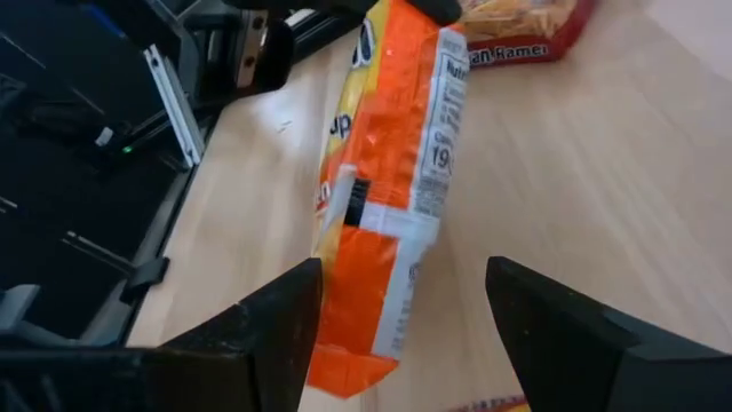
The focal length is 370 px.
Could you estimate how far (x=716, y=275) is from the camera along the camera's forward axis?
0.129 m

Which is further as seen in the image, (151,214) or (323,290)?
(151,214)

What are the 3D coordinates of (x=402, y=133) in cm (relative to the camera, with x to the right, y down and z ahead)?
(1.0, -2.1, 10.5)

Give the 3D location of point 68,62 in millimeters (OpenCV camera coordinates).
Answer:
(-1781, -866, 2180)

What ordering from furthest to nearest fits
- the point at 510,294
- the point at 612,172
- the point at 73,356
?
the point at 612,172 → the point at 510,294 → the point at 73,356

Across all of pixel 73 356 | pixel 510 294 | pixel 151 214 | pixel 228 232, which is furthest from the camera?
pixel 151 214

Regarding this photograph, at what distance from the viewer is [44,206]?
6.369 ft

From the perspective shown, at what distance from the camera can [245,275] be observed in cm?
26.6

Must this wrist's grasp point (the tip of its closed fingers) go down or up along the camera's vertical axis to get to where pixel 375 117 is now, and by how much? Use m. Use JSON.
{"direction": "up", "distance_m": 0.044}

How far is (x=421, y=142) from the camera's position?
10.5 centimetres

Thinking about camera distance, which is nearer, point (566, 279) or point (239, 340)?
point (239, 340)

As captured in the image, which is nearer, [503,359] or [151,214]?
[503,359]

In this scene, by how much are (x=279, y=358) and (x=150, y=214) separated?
278.3cm

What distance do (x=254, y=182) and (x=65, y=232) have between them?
2.254m

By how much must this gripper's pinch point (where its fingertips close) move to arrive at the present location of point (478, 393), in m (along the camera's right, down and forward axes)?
(0.033, 0.055, 0.037)

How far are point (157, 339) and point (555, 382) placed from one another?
0.288 m

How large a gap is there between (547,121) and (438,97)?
0.128 m

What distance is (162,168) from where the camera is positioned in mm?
2676

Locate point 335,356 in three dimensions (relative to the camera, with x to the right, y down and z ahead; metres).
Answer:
(-0.009, 0.040, 0.099)

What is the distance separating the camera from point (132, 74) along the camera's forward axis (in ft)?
8.402

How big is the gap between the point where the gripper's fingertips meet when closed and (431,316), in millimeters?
76

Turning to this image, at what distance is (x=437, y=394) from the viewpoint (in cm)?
15.3

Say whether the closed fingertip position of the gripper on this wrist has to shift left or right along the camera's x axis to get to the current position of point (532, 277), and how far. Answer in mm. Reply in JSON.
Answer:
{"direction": "right", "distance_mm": 29}

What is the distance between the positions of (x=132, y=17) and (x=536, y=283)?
0.506 m

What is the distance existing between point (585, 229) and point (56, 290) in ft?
7.958

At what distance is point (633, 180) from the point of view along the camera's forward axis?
163 millimetres

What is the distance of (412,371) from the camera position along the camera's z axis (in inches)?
6.47
